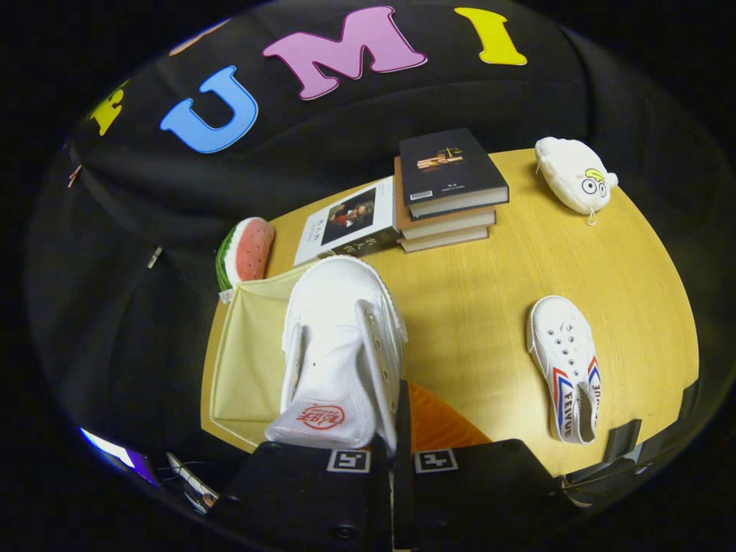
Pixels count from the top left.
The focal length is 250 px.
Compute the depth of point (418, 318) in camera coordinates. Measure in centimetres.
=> 39.4
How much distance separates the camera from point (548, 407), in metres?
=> 0.223
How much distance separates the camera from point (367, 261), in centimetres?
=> 51.4
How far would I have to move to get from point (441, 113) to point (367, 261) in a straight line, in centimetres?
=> 53.3
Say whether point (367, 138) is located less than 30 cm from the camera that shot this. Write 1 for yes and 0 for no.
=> 0
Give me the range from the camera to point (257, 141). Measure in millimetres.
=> 609
